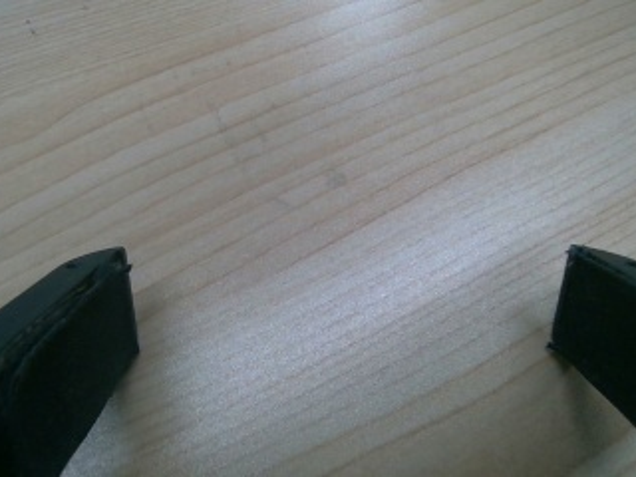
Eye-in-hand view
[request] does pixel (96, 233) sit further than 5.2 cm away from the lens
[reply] yes
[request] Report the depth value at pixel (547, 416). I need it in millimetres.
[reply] 92 mm
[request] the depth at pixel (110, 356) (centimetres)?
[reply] 7.6 cm
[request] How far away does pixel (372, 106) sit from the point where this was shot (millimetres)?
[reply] 127 mm
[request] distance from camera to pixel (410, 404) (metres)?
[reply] 0.092 m
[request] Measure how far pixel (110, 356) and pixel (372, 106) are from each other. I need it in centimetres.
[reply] 9.6 cm
